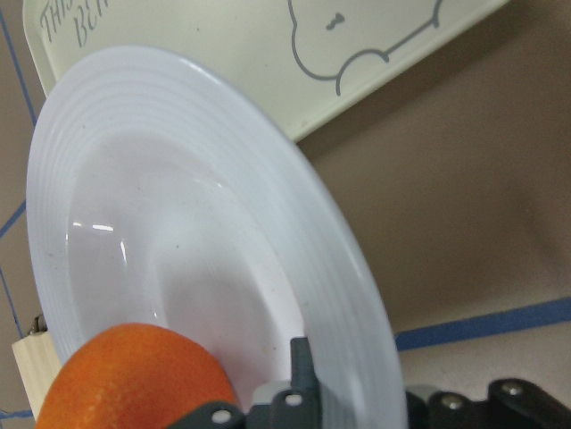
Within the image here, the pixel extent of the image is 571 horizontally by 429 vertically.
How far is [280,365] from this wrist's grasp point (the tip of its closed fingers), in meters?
0.019

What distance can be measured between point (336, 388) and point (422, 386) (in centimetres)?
2.5

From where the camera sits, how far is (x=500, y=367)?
0.630 feet

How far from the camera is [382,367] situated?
11.2 centimetres

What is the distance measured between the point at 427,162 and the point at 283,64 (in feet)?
0.325

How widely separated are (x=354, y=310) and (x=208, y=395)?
8.6 cm

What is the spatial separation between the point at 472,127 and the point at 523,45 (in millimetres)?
37

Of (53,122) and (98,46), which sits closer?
(53,122)

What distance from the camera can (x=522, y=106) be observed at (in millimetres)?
171

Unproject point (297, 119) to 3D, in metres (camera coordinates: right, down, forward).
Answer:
(0.006, -0.054, 0.236)

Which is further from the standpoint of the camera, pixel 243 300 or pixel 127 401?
pixel 243 300

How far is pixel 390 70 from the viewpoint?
0.654ft

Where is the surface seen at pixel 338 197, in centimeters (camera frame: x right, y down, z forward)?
(2.8, -1.0, 23.0)

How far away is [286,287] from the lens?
165 mm

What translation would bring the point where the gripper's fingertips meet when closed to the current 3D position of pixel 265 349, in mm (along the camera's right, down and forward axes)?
(-21, 0, 16)

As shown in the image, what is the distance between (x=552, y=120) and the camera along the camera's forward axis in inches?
6.51

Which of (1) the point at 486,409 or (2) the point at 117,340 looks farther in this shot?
(2) the point at 117,340

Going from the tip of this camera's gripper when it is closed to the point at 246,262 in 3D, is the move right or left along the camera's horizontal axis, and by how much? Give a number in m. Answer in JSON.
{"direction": "left", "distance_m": 0.029}

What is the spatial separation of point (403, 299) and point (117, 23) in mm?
292

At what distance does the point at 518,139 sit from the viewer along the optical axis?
0.569ft

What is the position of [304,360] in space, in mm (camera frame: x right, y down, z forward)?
(6, 48, 138)

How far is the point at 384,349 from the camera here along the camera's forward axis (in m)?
0.113

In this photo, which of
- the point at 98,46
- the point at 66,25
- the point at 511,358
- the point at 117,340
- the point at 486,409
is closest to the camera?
the point at 486,409

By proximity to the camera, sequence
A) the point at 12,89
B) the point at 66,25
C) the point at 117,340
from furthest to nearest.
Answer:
the point at 12,89, the point at 66,25, the point at 117,340

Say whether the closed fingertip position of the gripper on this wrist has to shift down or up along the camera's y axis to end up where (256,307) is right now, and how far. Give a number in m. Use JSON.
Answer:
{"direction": "up", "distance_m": 0.019}

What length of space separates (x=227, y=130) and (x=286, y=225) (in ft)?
0.125

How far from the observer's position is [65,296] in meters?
0.217
